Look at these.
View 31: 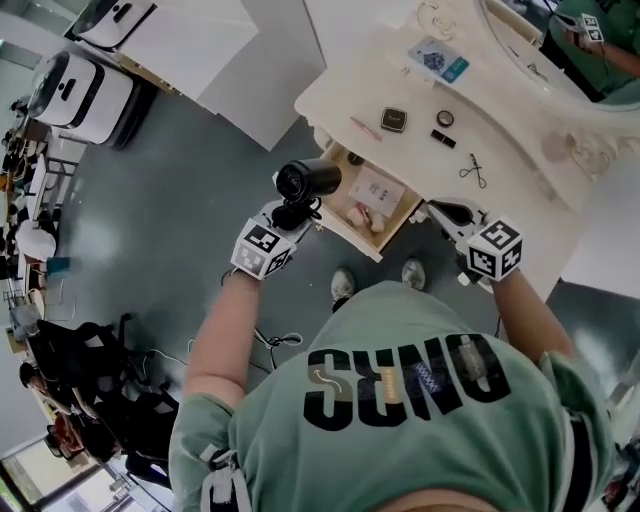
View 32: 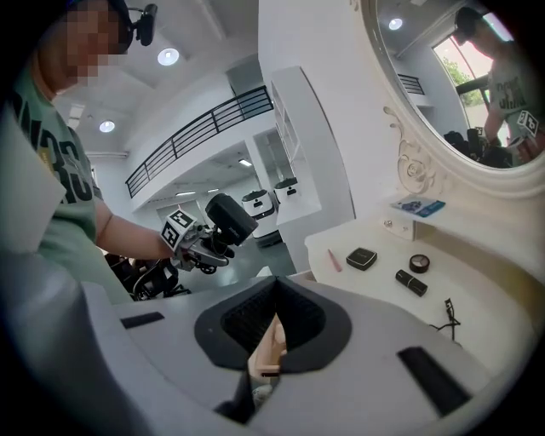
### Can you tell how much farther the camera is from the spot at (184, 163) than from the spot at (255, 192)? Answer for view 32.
0.64 m.

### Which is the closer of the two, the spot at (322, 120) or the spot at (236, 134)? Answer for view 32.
The spot at (322, 120).

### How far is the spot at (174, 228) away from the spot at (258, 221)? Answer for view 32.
2.12 m.

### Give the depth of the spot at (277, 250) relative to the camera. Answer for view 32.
2.20 m.

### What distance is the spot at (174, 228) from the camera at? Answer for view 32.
0.26 m.

